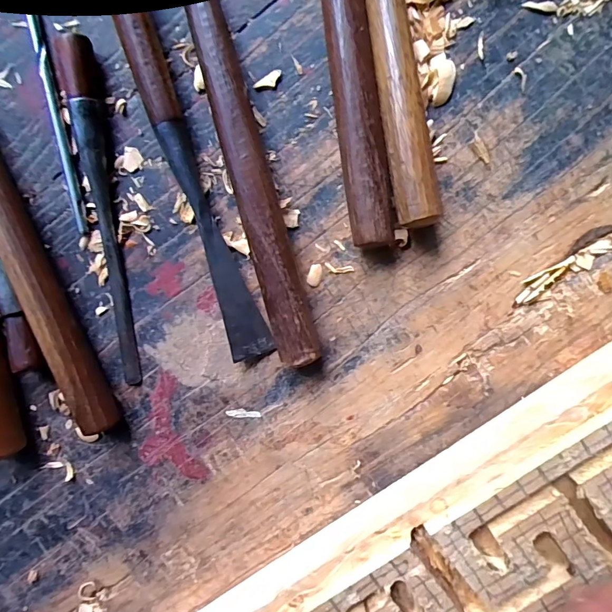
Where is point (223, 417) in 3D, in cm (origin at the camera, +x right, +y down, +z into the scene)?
(-4.0, 5.4, 20.4)

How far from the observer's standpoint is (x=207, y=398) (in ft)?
0.665

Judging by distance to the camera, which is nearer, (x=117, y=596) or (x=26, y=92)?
(x=26, y=92)

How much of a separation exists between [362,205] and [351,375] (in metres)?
0.079

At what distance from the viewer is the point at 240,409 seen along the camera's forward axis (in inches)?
8.01

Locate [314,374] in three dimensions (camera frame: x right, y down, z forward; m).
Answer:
(0.004, 0.033, 0.200)

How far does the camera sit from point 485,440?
188 mm

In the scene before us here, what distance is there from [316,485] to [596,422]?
0.125 metres

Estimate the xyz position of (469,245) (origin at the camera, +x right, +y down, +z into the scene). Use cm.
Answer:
(7.4, -2.7, 19.0)

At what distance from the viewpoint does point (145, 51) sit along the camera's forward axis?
0.170 metres

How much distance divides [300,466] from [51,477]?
125mm

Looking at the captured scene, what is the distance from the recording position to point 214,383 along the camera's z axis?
0.662ft

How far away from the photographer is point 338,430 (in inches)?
8.01

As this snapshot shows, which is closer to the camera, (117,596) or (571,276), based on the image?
(571,276)

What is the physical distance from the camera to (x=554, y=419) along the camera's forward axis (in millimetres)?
175

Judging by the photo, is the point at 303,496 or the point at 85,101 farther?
the point at 303,496

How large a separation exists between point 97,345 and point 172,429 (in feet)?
0.176

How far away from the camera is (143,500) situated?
21.1 centimetres

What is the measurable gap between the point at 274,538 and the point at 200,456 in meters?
0.056

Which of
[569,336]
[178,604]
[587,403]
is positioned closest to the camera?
[587,403]

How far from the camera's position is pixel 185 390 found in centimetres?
20.2

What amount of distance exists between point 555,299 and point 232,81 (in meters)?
0.170

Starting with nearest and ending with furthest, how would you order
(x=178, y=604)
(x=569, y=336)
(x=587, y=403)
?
(x=587, y=403) → (x=569, y=336) → (x=178, y=604)
